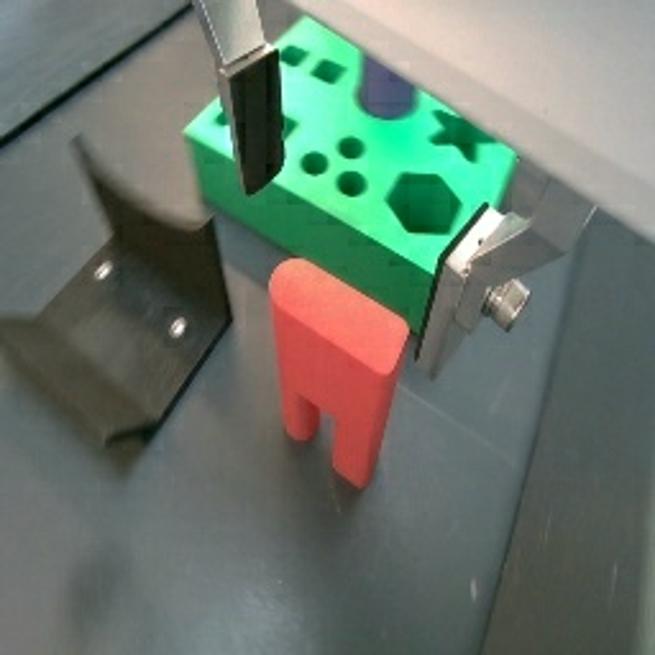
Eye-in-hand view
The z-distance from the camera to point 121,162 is 37.3 centimeters.
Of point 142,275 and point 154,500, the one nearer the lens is point 154,500.
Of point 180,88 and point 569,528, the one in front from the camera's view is point 569,528.
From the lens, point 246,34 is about 13.2 centimeters away.
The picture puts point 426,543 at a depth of 22.6 centimeters.
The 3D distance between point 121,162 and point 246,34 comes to 29.4 centimeters.
